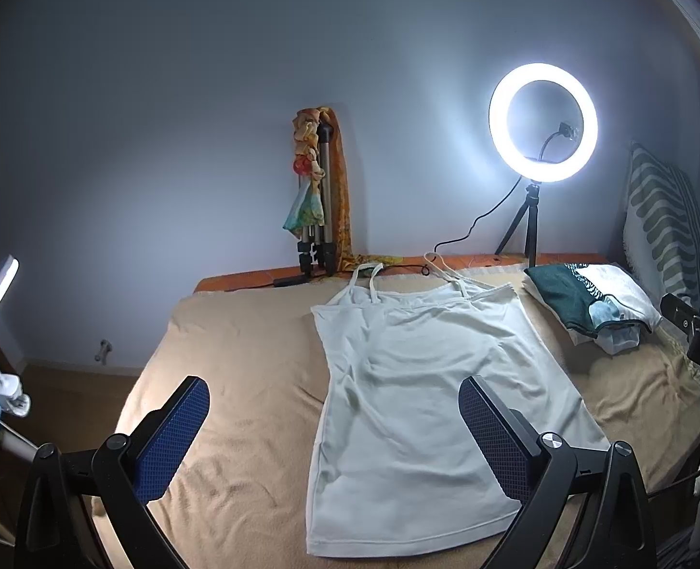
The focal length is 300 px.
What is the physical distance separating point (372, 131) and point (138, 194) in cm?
52.0

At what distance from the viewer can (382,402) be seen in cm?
32.4

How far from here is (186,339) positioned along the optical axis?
42.9 centimetres

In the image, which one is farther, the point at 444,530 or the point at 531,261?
the point at 531,261

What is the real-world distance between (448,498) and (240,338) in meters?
0.363

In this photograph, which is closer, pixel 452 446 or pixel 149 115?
pixel 452 446

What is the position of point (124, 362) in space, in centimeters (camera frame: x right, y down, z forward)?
(-75.6, 26.3, 75.4)

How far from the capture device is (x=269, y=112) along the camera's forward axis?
47.3 centimetres

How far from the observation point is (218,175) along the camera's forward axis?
52.4cm

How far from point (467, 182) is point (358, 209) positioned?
244 millimetres

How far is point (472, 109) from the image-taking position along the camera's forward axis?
1.592 feet

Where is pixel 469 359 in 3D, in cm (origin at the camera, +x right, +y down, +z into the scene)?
(16.3, 10.1, 37.0)

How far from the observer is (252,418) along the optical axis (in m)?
0.309

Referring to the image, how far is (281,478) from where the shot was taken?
0.245m

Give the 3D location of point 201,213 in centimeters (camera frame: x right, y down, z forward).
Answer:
(-31.4, -15.3, 55.8)

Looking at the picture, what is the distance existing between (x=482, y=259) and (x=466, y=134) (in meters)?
0.287

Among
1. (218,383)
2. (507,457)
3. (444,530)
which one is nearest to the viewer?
(507,457)

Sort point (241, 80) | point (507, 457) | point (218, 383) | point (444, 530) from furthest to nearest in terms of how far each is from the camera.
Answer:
point (241, 80), point (218, 383), point (444, 530), point (507, 457)

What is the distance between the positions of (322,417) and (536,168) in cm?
60.0

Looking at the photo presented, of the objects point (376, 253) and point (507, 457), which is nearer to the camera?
point (507, 457)

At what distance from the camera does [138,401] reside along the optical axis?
1.035ft

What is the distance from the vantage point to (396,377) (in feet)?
1.154

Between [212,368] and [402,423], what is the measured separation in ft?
0.883
